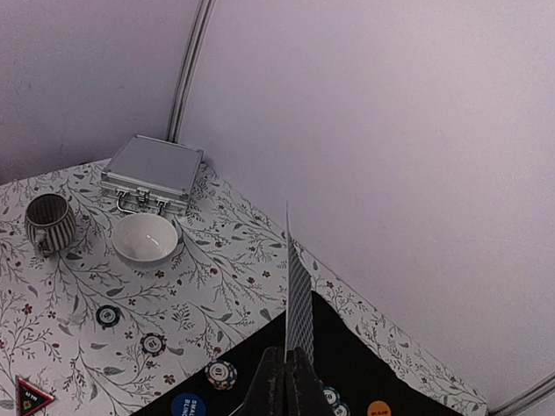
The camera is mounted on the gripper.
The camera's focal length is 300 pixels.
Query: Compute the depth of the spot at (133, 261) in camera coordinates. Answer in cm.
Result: It's roughly 43.5 centimetres from the lens.
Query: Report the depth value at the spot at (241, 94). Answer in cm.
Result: Looks like 70.2 centimetres.
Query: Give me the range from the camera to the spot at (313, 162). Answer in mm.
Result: Its depth is about 629 millimetres.
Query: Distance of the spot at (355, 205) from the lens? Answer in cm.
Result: 59.5 centimetres from the camera.
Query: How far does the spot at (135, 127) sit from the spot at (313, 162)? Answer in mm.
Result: The distance is about 537 millimetres.
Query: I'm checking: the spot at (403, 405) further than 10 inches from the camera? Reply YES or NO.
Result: YES
